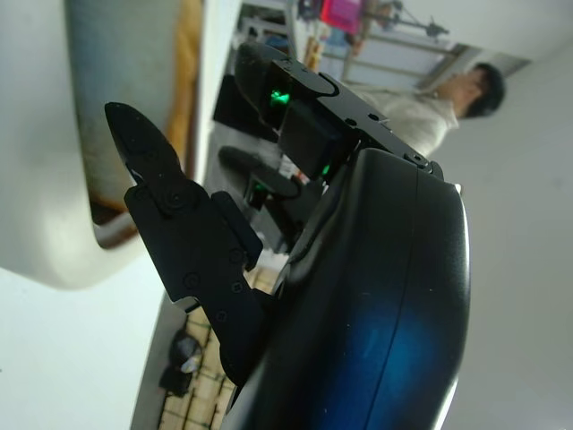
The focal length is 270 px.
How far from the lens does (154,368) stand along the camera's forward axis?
2712mm

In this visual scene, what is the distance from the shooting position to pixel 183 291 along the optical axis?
7.1 cm

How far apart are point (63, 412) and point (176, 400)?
3395 mm

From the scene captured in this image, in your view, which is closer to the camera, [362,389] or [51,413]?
[362,389]

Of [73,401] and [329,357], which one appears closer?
[329,357]

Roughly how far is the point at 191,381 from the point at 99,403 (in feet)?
10.356

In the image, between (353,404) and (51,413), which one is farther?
(51,413)

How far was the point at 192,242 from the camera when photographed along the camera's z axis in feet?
0.246

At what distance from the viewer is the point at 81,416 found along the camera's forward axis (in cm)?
40.7

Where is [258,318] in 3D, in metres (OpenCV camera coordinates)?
(-0.005, 0.027, 0.069)

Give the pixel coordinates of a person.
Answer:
(452,93)

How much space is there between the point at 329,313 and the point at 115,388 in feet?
2.035

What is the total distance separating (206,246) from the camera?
0.074 meters

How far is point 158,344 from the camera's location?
2.678 meters

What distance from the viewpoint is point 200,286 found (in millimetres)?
71

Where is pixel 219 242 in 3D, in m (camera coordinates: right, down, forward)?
(-0.017, 0.009, 0.075)

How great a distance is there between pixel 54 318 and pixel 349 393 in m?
0.374

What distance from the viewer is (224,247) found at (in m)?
0.075
